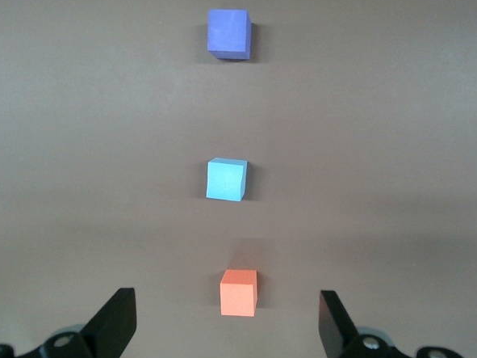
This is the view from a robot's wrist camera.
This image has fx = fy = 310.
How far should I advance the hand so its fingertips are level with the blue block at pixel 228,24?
Roughly 13.6in.
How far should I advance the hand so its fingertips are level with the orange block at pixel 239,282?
Roughly 15.2in.
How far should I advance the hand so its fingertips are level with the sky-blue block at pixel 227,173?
Roughly 14.0in.
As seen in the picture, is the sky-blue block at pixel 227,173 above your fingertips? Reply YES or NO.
YES.
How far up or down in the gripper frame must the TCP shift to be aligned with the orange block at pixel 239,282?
Move the gripper 6.6in down.
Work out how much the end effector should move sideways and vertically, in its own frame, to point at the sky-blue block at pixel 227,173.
Move the gripper 1.0in left and 1.4in up.
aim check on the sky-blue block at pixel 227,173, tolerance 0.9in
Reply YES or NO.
NO
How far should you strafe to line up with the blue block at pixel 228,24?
It comes to 0.8in left.
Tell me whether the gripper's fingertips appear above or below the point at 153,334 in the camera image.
In the camera image, the gripper's fingertips are above the point at 153,334.
